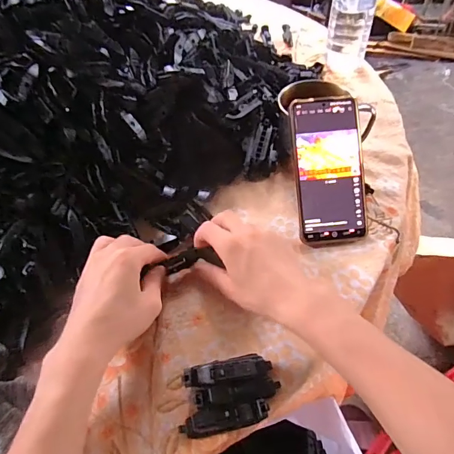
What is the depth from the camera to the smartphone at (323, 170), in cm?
44.2
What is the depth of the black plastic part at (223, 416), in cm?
32.3
